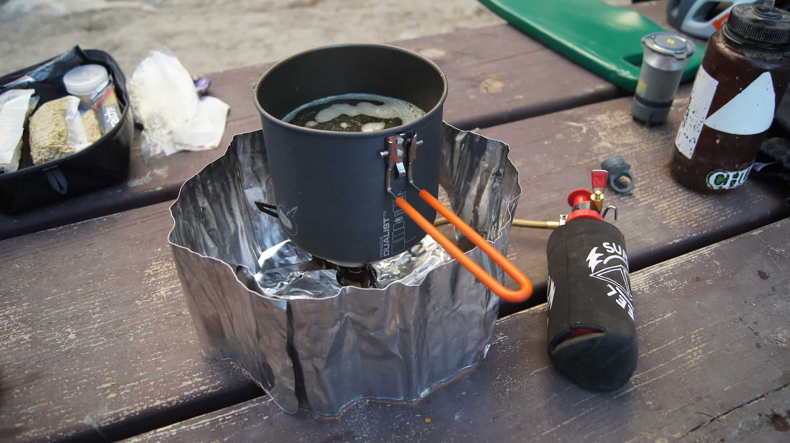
<question>checking depth order, the crinkled plastic bag at (173, 108) or the spot at pixel (455, 362) nearer the camera? Format: JSON</question>
<answer>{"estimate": "spot at pixel (455, 362)"}</answer>
<question>In this picture, how far from the camera is the spot at pixel (478, 70) (cm)? Round it. Format: JSON</question>
<answer>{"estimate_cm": 95}</answer>
<question>How far is the spot at pixel (133, 312) from me, looking through this camera (cm)? Round it. Format: JSON</question>
<answer>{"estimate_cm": 62}</answer>
<question>Which is farther away in this picture, the fuel canister with black sleeve or the spot at pixel (324, 99)? Format: JSON</question>
<answer>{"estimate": "spot at pixel (324, 99)"}</answer>
<question>How far are the fuel canister with black sleeve at (591, 297) and the crinkled plastic bag at (173, 108) from each other (cm)? Round it. Format: JSON</question>
<answer>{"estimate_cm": 51}</answer>
